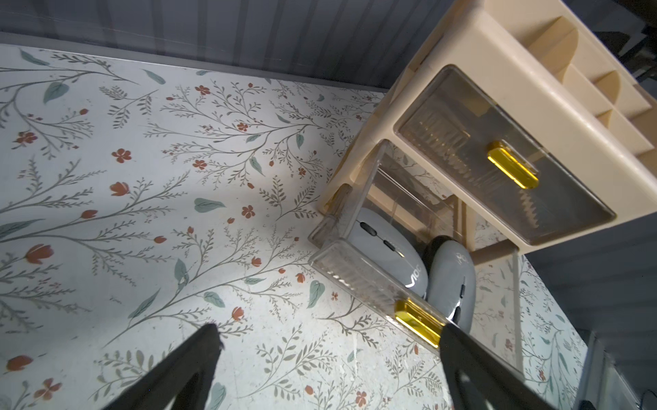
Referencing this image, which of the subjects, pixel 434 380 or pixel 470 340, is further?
pixel 434 380

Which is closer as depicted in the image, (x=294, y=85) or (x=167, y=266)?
(x=167, y=266)

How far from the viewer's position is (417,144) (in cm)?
21.1

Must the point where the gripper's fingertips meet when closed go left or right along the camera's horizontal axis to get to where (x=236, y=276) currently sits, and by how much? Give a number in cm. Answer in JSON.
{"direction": "left", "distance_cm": 9.8}

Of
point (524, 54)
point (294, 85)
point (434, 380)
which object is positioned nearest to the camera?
point (524, 54)

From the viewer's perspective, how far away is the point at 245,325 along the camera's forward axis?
23.1cm

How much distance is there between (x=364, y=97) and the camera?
54.8 centimetres

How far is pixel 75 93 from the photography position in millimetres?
255

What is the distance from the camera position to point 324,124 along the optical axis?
434 millimetres

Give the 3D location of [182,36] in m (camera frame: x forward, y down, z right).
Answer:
(0.349, -0.239, -0.221)

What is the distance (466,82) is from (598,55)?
0.560ft

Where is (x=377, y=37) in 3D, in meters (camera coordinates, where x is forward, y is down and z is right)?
(0.507, -0.344, 0.108)

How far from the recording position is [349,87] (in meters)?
0.537

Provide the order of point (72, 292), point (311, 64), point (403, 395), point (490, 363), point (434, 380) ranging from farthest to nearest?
point (311, 64) > point (434, 380) > point (403, 395) > point (72, 292) > point (490, 363)

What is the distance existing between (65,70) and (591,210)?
54.6cm

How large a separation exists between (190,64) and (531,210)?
47.2 cm

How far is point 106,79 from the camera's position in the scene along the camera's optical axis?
10.93 inches

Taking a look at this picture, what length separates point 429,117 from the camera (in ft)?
0.628

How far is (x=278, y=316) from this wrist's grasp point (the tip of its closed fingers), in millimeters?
175

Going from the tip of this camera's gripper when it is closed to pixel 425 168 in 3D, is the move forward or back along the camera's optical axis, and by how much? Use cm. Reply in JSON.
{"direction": "forward", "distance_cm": 12.4}

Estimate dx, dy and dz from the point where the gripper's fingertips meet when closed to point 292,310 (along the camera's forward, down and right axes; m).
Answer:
(0.163, 0.061, -0.040)

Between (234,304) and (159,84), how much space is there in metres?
0.289

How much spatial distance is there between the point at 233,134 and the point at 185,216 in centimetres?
13.2

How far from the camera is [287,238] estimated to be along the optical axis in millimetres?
295

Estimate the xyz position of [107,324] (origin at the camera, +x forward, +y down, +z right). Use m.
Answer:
(0.187, 0.091, -0.180)

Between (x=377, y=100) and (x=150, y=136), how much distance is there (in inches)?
18.83

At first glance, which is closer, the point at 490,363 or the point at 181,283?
the point at 490,363
